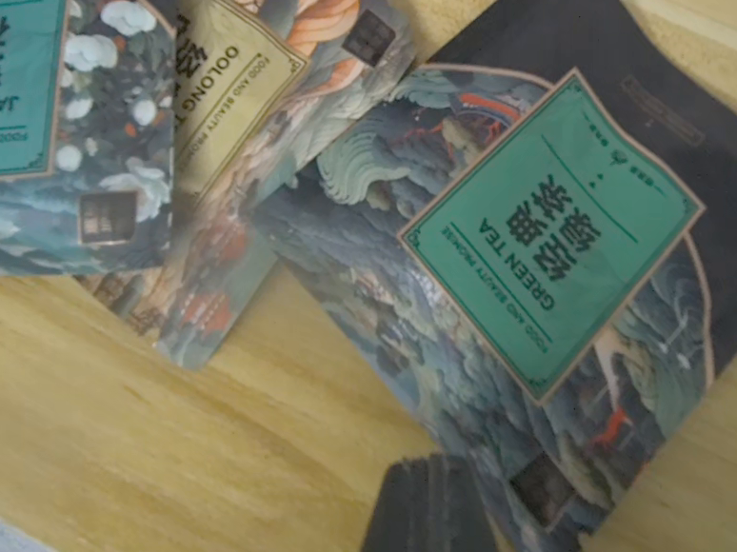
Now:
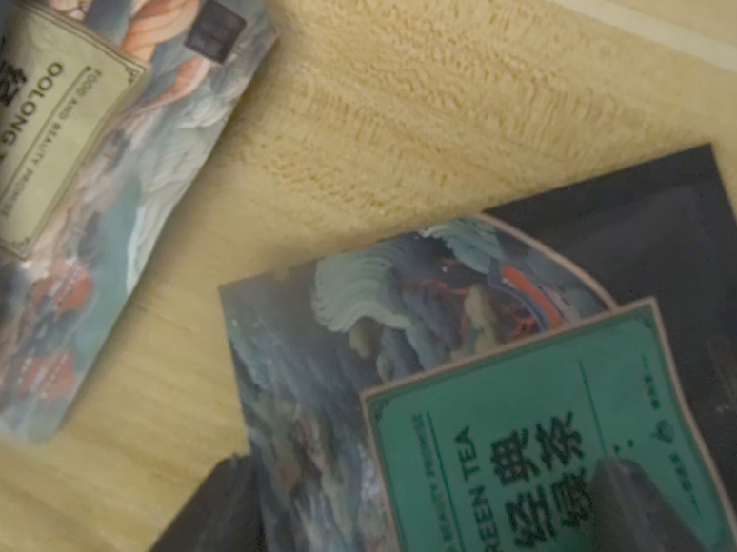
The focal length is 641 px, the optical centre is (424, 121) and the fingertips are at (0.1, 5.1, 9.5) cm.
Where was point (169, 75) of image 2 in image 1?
[327, 71]
